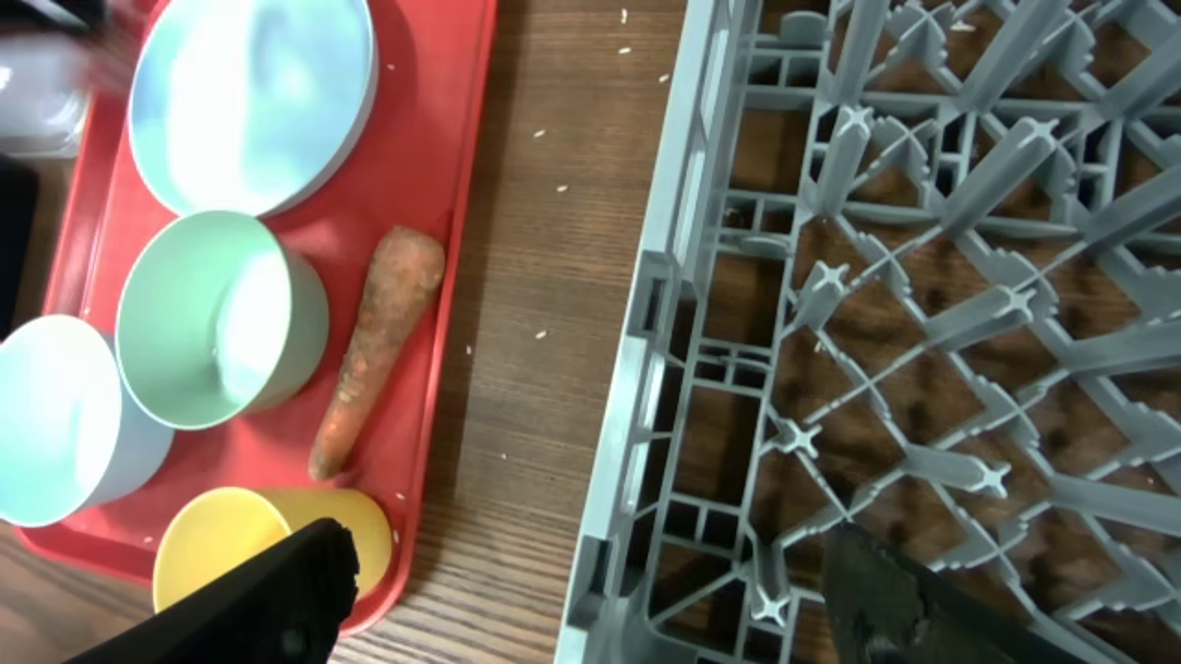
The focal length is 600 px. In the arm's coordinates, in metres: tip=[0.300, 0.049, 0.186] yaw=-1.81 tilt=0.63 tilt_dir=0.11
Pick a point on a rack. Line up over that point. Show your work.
Rack: at (637, 371)
Where the gripper would land: (684, 468)
Gap right in the image ~ -0.007 m
Gap up in the image ~ 0.037 m
Image right, in the arm's axes = (cos(yaw), sin(yaw)) = (cos(-1.81), sin(-1.81)) = (-0.237, -0.972)
Image up, in the arm's axes = (-sin(yaw), cos(yaw)) = (0.972, -0.237)
Move = gap right * image right + gap up * image up = -0.007 * (-0.237, -0.972) + 0.037 * (0.972, -0.237) = (0.038, -0.002) m
Target = tip + move = (0.300, 0.049) + (0.038, -0.002) = (0.338, 0.047) m
Distance to move = sqrt(0.038**2 + (-0.002)**2) = 0.038 m
Lined up already (within 0.02 m)? 0.038 >= 0.02, so no
